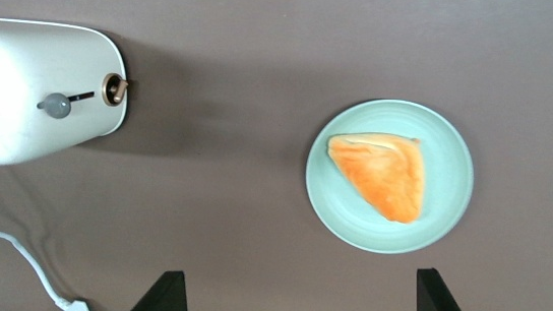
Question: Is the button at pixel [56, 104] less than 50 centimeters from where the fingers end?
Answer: Yes.

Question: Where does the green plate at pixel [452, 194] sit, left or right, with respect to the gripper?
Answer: right

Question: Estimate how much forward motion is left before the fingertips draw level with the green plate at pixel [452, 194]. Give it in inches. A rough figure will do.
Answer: 13

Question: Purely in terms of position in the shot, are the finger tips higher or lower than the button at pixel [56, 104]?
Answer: Lower.

